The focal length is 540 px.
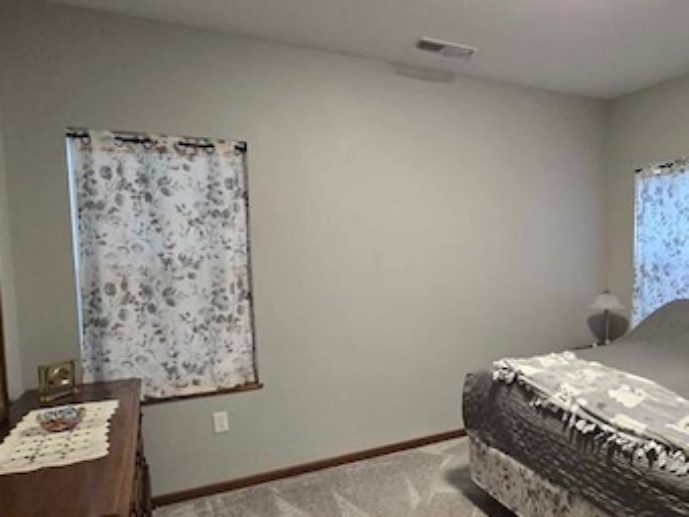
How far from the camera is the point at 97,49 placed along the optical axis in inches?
115

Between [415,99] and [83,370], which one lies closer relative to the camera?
[83,370]

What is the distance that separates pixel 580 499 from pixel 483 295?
191 centimetres

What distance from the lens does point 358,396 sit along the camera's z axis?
330 centimetres

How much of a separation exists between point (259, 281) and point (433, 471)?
145 centimetres

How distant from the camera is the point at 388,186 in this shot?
3.37 m

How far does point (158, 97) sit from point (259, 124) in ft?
1.57

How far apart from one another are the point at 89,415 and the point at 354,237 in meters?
1.67

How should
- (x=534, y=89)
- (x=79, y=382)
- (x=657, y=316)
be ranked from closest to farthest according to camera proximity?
(x=79, y=382) < (x=657, y=316) < (x=534, y=89)

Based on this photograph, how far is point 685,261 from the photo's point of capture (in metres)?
3.30

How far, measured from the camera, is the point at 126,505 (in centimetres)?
132

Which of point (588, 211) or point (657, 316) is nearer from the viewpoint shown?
point (657, 316)

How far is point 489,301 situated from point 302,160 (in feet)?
5.10

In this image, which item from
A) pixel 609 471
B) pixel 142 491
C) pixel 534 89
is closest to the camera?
pixel 609 471

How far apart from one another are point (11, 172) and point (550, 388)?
257 cm

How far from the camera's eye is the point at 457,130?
11.6 feet

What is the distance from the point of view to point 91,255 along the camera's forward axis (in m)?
2.92

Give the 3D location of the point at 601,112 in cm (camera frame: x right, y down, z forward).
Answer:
(204, -116, 397)

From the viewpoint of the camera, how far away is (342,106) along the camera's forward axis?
3.28m

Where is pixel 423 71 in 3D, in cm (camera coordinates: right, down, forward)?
(53, -117, 344)

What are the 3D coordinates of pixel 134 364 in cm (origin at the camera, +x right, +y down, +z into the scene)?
(-99, 54, 296)

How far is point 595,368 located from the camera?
7.85 ft
